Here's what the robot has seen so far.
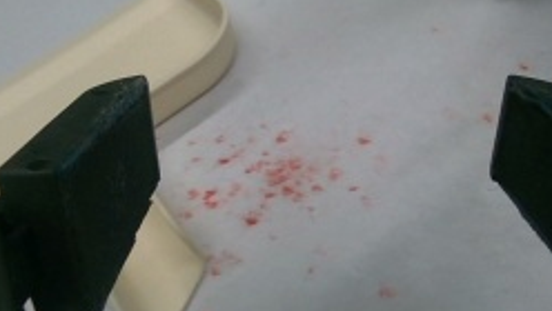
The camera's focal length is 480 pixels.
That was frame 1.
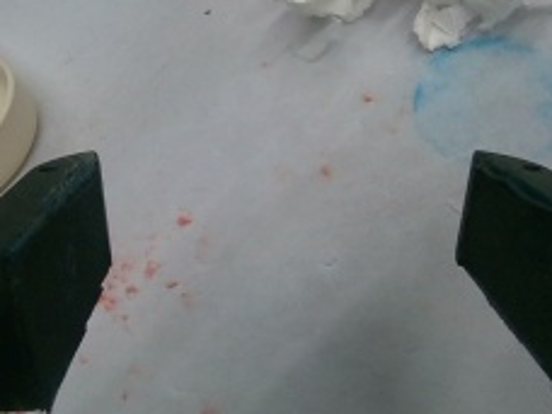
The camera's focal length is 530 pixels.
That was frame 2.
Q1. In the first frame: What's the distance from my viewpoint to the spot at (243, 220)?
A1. Roughly 17.2 cm from the viewpoint.

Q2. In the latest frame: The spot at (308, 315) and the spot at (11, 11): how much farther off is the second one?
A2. I'd say 12.0 cm.

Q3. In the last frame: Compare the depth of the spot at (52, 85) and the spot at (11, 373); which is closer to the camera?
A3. The closer one is the spot at (11, 373).

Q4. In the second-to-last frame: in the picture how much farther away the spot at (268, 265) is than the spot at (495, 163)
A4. It's 5.8 cm deeper.

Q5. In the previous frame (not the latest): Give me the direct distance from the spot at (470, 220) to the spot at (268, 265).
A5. Estimated: 6.7 cm.

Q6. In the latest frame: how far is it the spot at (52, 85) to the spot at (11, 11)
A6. I get 7.3 cm.

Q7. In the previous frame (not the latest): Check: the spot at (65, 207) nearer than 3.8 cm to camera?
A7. nope

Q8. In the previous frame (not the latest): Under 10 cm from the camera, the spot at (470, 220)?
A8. nope

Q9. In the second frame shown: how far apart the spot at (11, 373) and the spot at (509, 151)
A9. About 13.0 cm apart.

